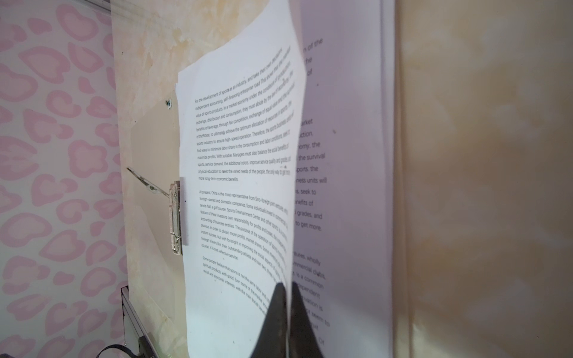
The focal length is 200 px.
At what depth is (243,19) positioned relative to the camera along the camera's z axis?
15.4 cm

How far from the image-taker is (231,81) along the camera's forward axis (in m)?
0.169

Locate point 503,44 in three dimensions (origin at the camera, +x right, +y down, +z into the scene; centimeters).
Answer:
(7.4, -4.3, 6.8)

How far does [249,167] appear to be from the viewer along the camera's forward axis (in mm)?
157

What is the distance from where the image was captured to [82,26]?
19.79 inches

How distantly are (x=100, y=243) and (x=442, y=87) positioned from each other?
0.762 meters

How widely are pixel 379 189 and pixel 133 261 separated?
568mm

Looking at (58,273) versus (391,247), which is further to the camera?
(58,273)

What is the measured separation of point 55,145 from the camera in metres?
0.480

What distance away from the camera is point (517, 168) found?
67mm

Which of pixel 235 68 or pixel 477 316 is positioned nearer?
pixel 477 316

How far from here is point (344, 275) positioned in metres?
0.111

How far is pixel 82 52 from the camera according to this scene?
50.6 centimetres

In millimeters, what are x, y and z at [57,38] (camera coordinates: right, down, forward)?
(-538, -313, 473)

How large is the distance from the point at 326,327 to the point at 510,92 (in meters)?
0.134

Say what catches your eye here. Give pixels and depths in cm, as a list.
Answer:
- top sheet [242, 186]: 16.5 cm
- metal spine clip [175, 220]: 24.6 cm

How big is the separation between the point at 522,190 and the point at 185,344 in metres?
0.369

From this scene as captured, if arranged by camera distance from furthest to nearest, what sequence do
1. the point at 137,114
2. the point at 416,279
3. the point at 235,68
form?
the point at 137,114 → the point at 235,68 → the point at 416,279
